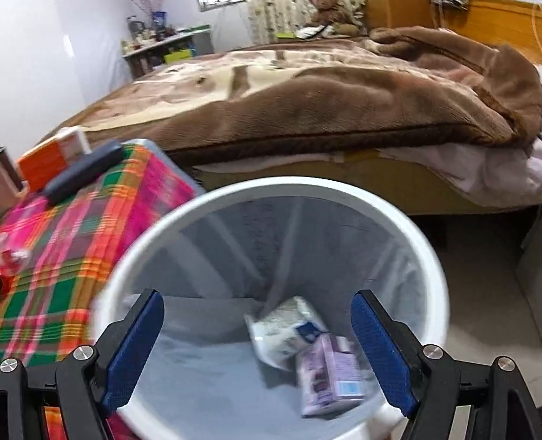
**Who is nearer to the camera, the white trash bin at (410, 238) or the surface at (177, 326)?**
The white trash bin at (410, 238)

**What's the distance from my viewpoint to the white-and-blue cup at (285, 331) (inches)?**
10.2 inches

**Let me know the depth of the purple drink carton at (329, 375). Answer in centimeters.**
21.8 centimeters

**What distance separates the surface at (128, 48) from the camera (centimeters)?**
199.8 centimeters

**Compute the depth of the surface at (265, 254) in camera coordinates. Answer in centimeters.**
30.9 centimeters

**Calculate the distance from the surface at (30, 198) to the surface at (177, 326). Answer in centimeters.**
38.5 centimeters

